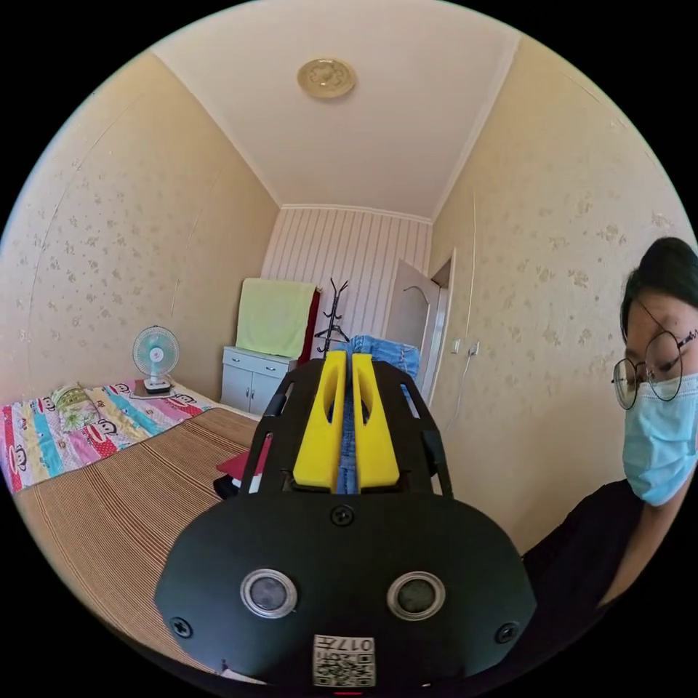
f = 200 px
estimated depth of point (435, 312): 300 centimeters
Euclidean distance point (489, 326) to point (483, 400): 48 centimeters
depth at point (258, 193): 236 centimeters
